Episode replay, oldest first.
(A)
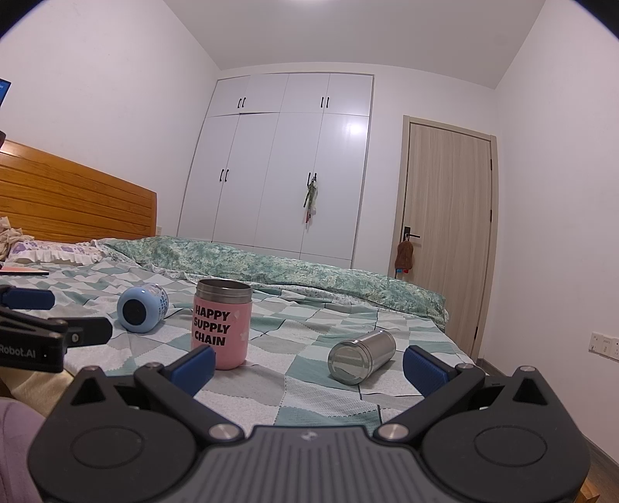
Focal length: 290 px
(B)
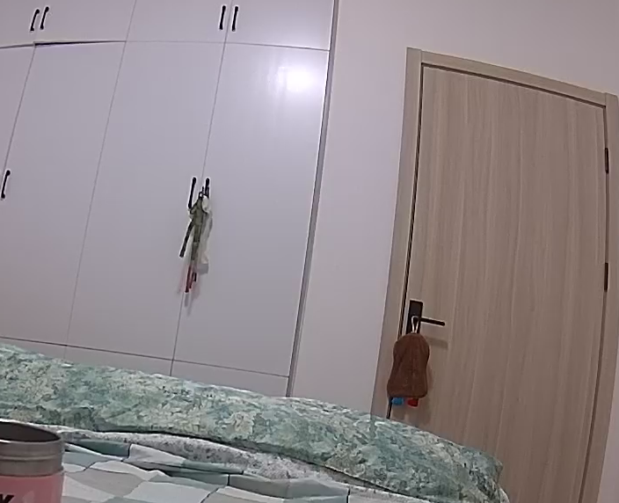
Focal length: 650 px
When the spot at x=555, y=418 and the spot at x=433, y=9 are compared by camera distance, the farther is the spot at x=433, y=9.
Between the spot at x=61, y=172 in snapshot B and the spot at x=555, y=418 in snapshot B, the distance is two hundred eighteen centimetres.
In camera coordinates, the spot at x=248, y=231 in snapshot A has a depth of two hundred fifty-three centimetres.
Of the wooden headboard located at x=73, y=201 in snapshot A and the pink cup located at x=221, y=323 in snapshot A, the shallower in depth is the pink cup.
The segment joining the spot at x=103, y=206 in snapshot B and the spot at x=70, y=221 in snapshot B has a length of fifteen centimetres.
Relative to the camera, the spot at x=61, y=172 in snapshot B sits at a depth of two hundred fifty-eight centimetres.
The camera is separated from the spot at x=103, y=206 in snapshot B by two hundred fifty-three centimetres.
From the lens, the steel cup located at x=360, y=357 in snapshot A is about thirty-seven centimetres away.
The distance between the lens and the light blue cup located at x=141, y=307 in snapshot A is forty-two centimetres.
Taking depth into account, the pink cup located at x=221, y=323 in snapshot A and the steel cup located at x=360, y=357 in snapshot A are nineteen centimetres apart.
